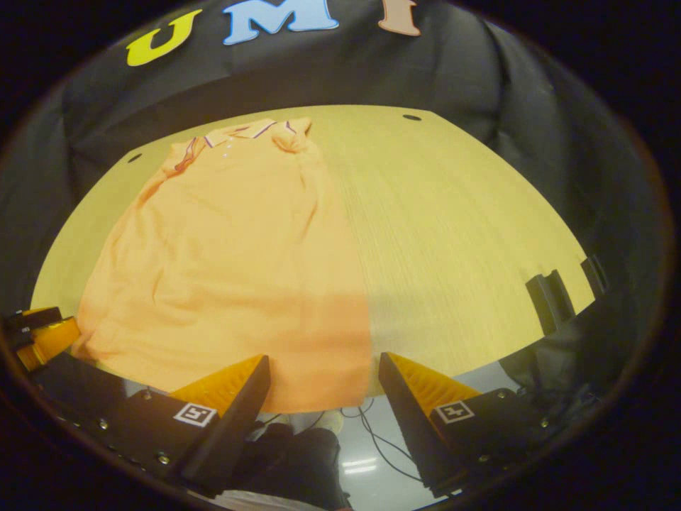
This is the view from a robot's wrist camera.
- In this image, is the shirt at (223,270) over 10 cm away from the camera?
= yes
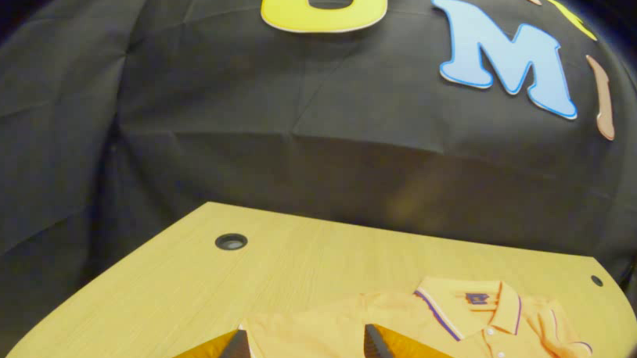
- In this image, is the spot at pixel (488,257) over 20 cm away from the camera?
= yes
